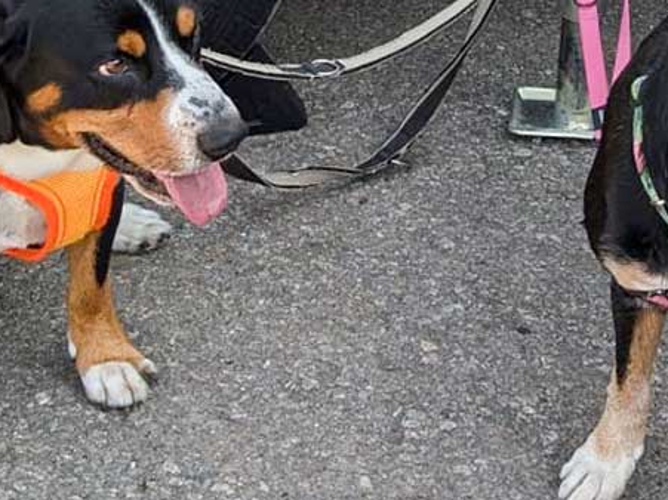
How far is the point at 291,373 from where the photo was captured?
3293 millimetres

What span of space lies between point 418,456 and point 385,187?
93 centimetres

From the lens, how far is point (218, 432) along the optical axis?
10.3 feet

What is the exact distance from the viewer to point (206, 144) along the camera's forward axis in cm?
259

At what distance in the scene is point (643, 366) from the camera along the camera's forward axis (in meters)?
2.88

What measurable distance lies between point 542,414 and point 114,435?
2.52 ft

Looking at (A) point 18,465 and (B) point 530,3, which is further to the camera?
(B) point 530,3

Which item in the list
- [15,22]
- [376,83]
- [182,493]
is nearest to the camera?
[15,22]

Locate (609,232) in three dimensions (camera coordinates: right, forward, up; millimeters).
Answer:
(434, 2756, 27)

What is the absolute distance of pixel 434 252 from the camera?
365cm

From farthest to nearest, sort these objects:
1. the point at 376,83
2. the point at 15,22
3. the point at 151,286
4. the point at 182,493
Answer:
the point at 376,83 → the point at 151,286 → the point at 182,493 → the point at 15,22

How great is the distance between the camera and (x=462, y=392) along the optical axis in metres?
3.24

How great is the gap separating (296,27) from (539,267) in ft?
3.93

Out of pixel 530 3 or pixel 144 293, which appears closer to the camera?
pixel 144 293

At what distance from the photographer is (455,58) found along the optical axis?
12.6 ft

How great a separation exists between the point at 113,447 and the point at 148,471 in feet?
0.31

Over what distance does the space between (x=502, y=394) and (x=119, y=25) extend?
43.9 inches

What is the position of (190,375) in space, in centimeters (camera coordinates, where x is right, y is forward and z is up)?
(-27, 328, -23)

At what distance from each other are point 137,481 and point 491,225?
108 centimetres

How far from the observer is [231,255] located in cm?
364

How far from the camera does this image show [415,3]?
467cm

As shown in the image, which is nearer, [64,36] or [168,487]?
[64,36]

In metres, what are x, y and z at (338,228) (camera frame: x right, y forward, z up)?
(0.01, 3.72, 0.05)
